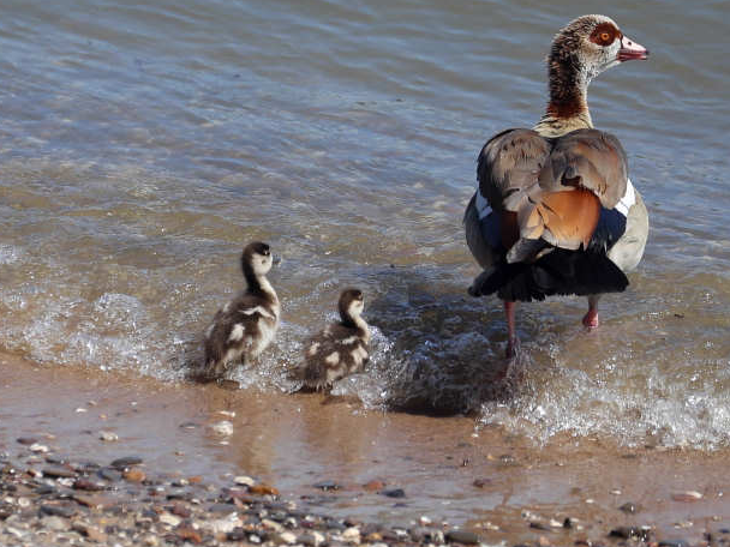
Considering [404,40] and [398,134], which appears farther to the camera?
[404,40]

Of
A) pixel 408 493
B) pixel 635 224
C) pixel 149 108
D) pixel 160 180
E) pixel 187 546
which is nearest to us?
pixel 187 546

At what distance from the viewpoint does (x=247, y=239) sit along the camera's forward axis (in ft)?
59.0

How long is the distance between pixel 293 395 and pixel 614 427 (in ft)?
6.31

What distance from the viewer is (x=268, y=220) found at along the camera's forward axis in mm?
18727

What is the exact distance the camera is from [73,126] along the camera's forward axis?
22512 millimetres

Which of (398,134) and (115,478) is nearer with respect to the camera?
(115,478)

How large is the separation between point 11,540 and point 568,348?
652 centimetres

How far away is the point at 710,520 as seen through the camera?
10880mm

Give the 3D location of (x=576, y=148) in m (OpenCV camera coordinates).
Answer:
(1.18, -0.70, 13.69)

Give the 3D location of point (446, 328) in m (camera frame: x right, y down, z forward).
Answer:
(0.51, 0.34, 15.50)

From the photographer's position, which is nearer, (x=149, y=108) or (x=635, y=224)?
(x=635, y=224)

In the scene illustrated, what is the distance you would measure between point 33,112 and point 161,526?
1394 centimetres

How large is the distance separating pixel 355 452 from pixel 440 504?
1.38m

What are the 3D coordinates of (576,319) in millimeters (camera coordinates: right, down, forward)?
(1374, 300, 15908)

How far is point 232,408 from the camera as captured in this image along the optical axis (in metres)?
13.4

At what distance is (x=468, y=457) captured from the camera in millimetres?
12313

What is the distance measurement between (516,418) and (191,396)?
1.82 m

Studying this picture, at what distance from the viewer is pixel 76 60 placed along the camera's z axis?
87.5 ft

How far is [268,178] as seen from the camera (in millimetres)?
20491

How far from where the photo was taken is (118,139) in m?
22.0

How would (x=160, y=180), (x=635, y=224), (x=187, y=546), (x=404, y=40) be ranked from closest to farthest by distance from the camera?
(x=187, y=546), (x=635, y=224), (x=160, y=180), (x=404, y=40)

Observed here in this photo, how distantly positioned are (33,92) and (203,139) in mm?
2887
